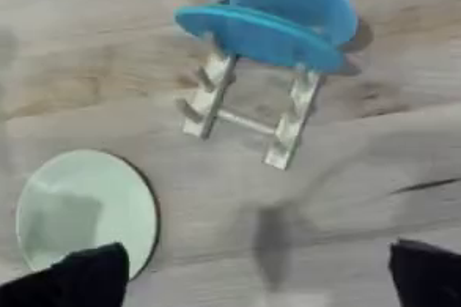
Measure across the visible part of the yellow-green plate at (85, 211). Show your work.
True size ≈ 11.9 cm
Opposite edges: (16, 206), (160, 217)
Apparent size = √((160 − 16)² + (217 − 206)²) = 144 px
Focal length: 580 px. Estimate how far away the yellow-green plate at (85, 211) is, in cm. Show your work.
Distance = focal length × true size / apparent size = 580 × 11.9 / 144 = 47.9 cm
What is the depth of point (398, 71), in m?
0.434
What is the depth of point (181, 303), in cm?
45.3
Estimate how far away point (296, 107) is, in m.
0.428
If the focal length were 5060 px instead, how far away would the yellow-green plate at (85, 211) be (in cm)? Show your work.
Distance = focal length × true size / apparent size = 5060 × 11.9 / 144 = 418.2 cm
